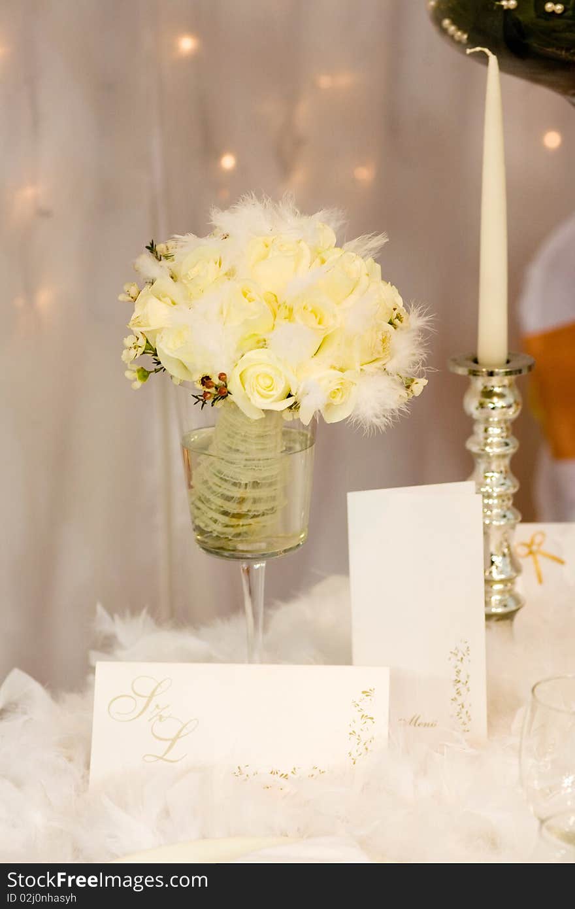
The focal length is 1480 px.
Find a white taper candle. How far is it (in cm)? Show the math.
Pixel: (491, 227)
Edge pixels: (483, 47), (491, 363)
Size in pixels = sqrt((491 - 483)**2 + (363 - 47)**2) = 316 px
True size ~ 24.1 cm
Depth = focal length * true size / size in pixels = 1480 * 24.1 / 316 = 112.9 cm
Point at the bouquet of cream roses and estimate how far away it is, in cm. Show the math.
Pixel: (275, 318)
Edge pixels: (125, 286), (419, 354)
Size in pixels = sqrt((419 - 125)**2 + (354 - 286)**2) = 302 px
True size ~ 20.3 cm
Depth = focal length * true size / size in pixels = 1480 * 20.3 / 302 = 99.5 cm
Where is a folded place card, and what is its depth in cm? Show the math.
Pixel: (237, 717)
Edge pixels: (95, 720), (387, 717)
Size in pixels = sqrt((387 - 95)**2 + (720 - 717)**2) = 292 px
True size ~ 20.2 cm
Depth = focal length * true size / size in pixels = 1480 * 20.2 / 292 = 102.4 cm
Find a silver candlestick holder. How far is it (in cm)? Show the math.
Pixel: (496, 470)
Edge pixels: (491, 366), (503, 617)
Size in pixels = sqrt((503 - 491)**2 + (617 - 366)**2) = 251 px
True size ~ 20.0 cm
Depth = focal length * true size / size in pixels = 1480 * 20.0 / 251 = 117.9 cm
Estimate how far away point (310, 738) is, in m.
1.023
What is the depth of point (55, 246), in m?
1.408
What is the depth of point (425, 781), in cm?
101.1
